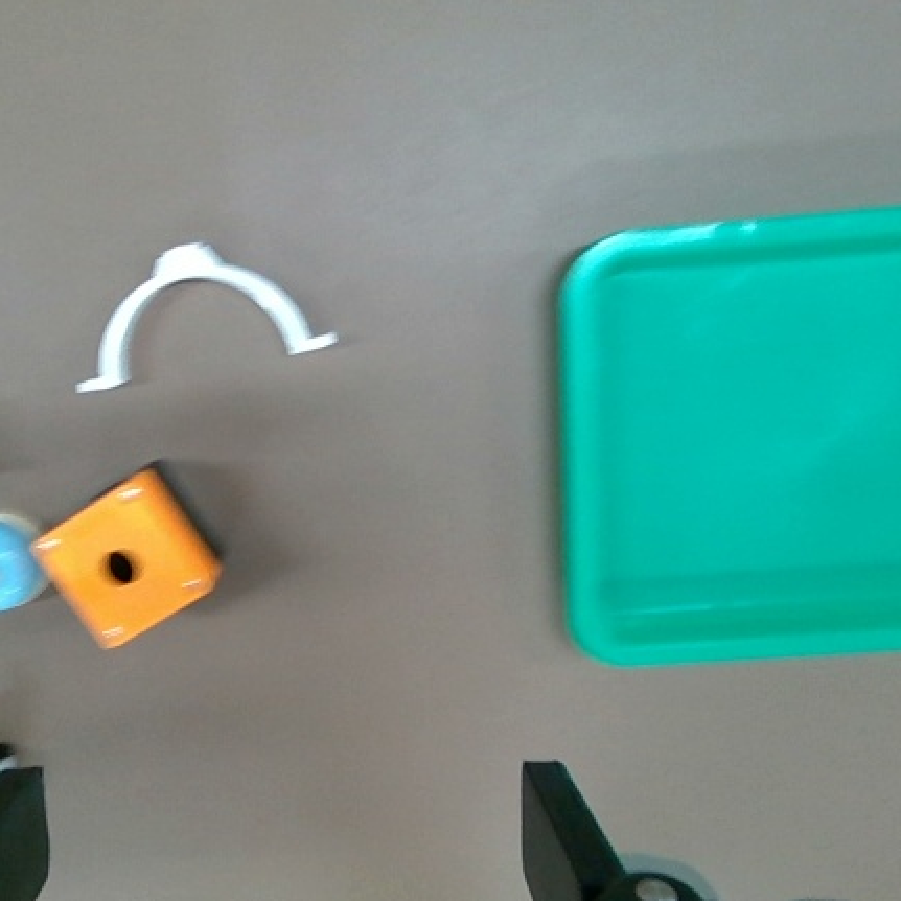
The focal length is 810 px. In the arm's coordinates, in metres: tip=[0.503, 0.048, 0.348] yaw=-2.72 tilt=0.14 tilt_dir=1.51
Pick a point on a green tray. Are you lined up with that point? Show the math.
Green tray: pixel (780, 398)
Spot straight below the gripper: (349, 447)
Offset right in the picture ≈ 0.263 m
Offset up in the picture ≈ 0.029 m
Picture right, in the arm's axes = (cos(yaw), sin(yaw)) = (cos(-2.72), sin(-2.72)) = (-0.912, -0.409)
Picture up, in the arm's axes = (-sin(yaw), cos(yaw)) = (0.409, -0.912)
Move = offset right × picture right + offset up × picture up = 0.263 × (-0.912, -0.409) + 0.029 × (0.409, -0.912) = (-0.228, -0.134) m
New position = tip + move = (0.503, 0.048) + (-0.228, -0.134) = (0.275, -0.086) m
Length of the move = √((-0.228)² + (-0.134)²) = 0.264 m
Lined up (within 0.02 m)? 0.264 ≥ 0.02, so no
